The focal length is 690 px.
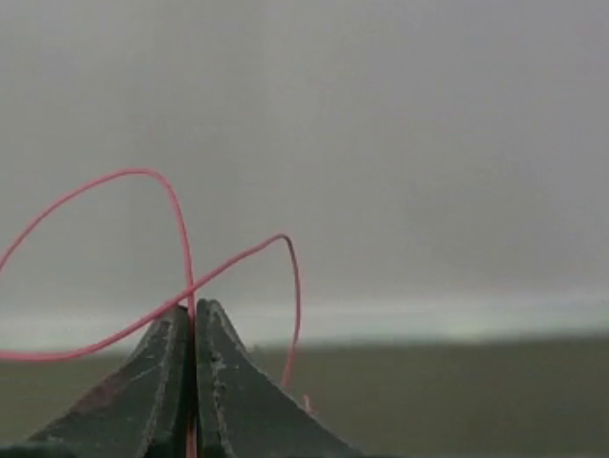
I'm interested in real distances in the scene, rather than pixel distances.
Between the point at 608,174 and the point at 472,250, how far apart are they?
4.61 inches

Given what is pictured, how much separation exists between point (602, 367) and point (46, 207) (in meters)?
0.472

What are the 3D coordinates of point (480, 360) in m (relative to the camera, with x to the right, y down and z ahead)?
(0.147, 0.112, 0.612)

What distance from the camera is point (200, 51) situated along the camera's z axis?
0.404 metres

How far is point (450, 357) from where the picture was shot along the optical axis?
0.614 m

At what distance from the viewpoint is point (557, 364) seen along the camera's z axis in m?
0.607

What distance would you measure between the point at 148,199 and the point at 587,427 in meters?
0.388

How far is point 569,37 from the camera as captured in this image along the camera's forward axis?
0.410 metres

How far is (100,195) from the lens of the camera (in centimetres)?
50.8

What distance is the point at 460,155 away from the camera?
0.487 metres

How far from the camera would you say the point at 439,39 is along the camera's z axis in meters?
0.406

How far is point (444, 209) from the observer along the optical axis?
21.09 inches

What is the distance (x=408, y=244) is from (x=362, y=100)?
0.165 m

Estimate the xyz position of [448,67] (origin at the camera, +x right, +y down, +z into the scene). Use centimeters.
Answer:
(8.4, -9.6, 42.3)

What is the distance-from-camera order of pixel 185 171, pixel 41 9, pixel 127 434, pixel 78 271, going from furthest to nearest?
pixel 78 271 > pixel 185 171 > pixel 41 9 > pixel 127 434

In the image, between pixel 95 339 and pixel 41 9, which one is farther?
pixel 95 339

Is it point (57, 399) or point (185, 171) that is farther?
point (57, 399)
